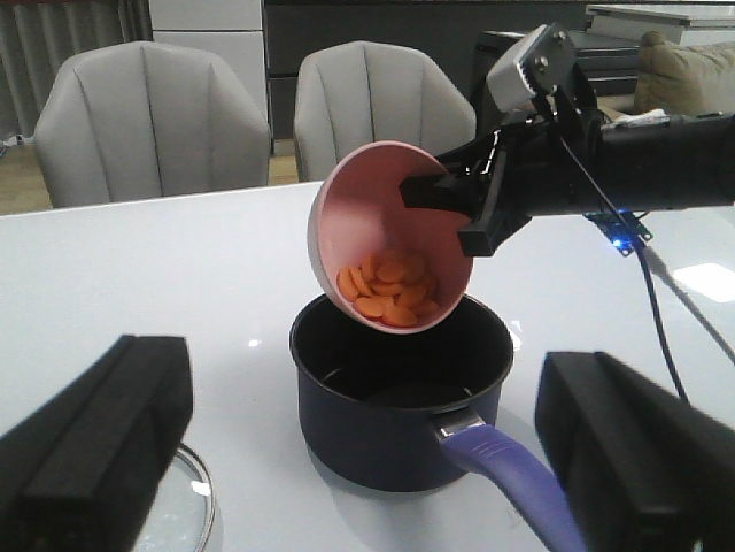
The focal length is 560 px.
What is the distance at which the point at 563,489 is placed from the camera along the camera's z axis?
0.319ft

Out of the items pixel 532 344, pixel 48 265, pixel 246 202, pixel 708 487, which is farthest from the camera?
pixel 246 202

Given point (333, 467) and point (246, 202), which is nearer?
point (333, 467)

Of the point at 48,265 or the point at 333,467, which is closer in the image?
the point at 333,467

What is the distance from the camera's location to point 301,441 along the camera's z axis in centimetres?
45.1

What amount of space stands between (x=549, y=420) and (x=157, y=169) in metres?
1.34

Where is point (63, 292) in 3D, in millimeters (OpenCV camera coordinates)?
(-343, 47, 639)

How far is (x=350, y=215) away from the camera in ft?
1.36

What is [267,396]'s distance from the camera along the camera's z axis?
0.49 metres

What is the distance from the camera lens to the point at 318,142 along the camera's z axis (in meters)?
1.32

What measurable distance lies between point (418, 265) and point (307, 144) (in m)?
0.92

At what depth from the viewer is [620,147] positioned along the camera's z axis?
33.6cm

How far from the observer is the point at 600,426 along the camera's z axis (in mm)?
86

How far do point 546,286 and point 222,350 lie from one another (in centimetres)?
38.0

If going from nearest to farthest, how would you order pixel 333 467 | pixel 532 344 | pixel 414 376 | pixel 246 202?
pixel 333 467, pixel 414 376, pixel 532 344, pixel 246 202

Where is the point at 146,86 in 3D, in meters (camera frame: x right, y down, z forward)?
(-0.496, -0.365, 1.267)

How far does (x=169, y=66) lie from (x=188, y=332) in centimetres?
89.3

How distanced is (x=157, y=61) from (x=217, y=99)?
6.06 inches

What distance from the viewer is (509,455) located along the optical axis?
1.040ft

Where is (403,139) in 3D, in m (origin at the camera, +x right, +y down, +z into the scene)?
(0.092, -0.288, 1.465)

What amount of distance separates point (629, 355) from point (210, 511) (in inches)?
16.06

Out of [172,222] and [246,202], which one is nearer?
[172,222]

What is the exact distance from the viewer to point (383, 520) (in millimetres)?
388
